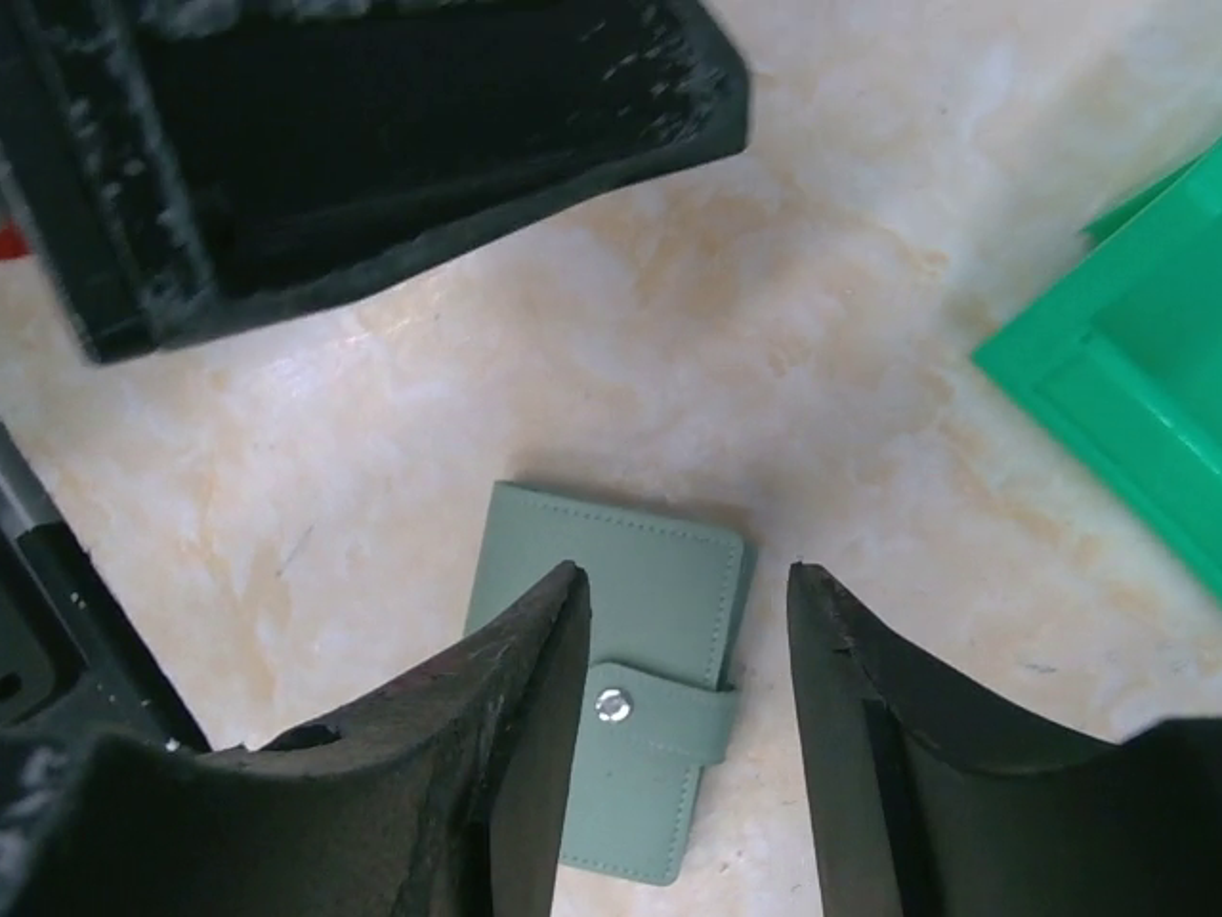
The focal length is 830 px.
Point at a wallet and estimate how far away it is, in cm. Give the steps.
Location: (669, 564)
Edges: (561, 859), (632, 511)
Apparent size = sqrt((632 - 561)^2 + (859 - 511)^2) = 355 px
Real size: about 10.0 cm
Depth = focal length * real size / apparent size = 830 * 10.0 / 355 = 23.4 cm
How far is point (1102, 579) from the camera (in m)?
0.235
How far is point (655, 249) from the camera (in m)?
0.241
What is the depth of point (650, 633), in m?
0.227
